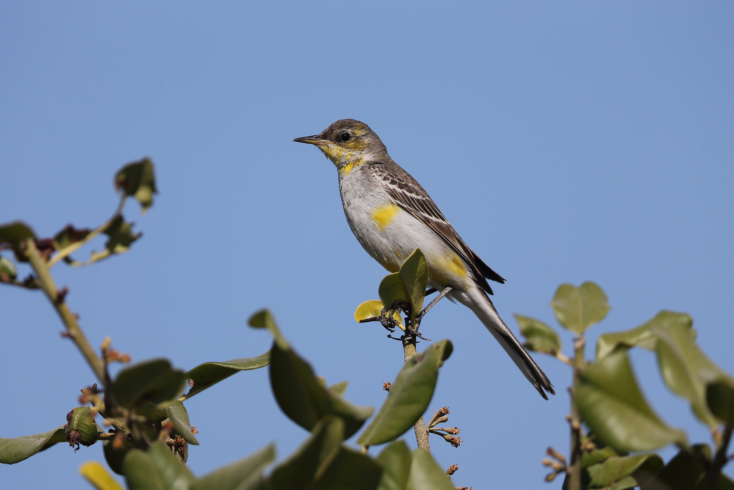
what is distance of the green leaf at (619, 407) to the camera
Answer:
Around 40.6 cm.
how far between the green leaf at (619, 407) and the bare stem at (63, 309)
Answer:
Around 25.7 cm.
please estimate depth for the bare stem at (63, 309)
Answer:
Around 41.0 cm.
